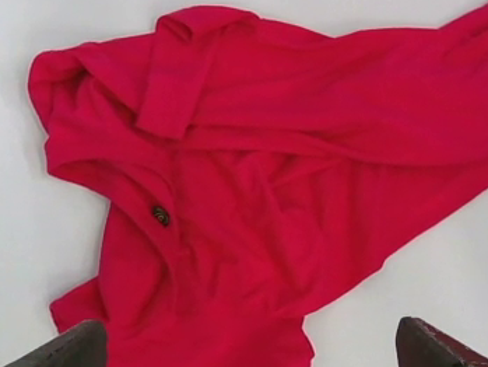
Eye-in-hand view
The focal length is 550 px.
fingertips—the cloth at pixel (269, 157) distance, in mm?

Approximately 348 millimetres.

